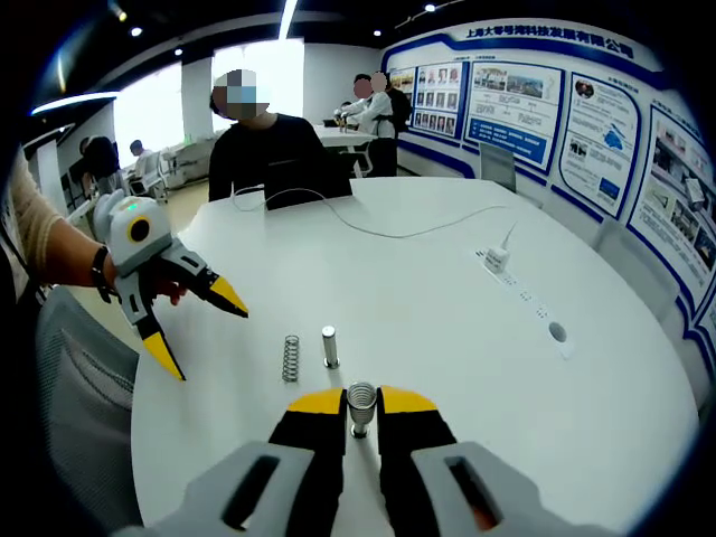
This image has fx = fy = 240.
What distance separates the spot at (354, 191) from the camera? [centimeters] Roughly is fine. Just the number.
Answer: 63
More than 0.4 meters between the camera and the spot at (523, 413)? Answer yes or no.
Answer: No.
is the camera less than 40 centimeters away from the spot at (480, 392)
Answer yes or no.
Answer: Yes.
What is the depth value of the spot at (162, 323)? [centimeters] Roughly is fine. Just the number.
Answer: 25
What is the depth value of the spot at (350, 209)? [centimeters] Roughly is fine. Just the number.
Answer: 53
